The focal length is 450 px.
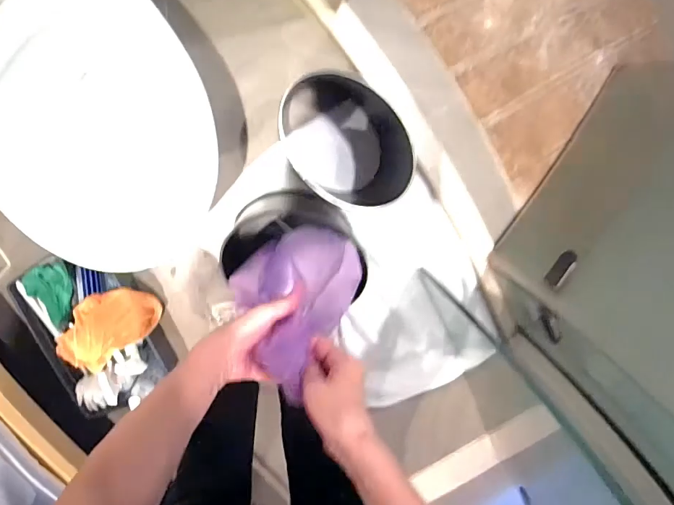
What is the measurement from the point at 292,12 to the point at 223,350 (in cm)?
71.4

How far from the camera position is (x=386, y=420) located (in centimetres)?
117.3

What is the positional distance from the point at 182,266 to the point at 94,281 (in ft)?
0.667

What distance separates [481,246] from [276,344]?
70.1 cm

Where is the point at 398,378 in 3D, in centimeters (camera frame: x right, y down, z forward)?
(16.1, 31.7, 109.5)

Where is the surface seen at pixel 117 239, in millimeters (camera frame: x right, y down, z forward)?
(-295, -25, 552)

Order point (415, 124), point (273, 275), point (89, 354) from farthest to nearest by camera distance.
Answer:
point (415, 124)
point (89, 354)
point (273, 275)

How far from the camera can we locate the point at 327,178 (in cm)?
96.1

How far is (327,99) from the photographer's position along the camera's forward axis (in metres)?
0.909

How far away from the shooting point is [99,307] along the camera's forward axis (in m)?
0.802

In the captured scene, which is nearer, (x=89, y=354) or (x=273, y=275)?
(x=273, y=275)

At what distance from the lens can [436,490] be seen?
1.304 metres

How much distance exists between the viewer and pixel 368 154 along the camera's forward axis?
959 millimetres

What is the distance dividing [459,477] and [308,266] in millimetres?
1107

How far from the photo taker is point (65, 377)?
2.980 feet

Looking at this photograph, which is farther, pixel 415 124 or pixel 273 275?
pixel 415 124

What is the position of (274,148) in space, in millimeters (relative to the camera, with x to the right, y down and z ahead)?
(-128, -226, 931)

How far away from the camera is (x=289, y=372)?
1.512ft

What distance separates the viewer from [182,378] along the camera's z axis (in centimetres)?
41.1

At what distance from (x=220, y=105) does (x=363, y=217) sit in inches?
15.22

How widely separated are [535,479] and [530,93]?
44.85 inches

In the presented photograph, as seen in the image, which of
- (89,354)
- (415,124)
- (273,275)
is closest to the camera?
(273,275)
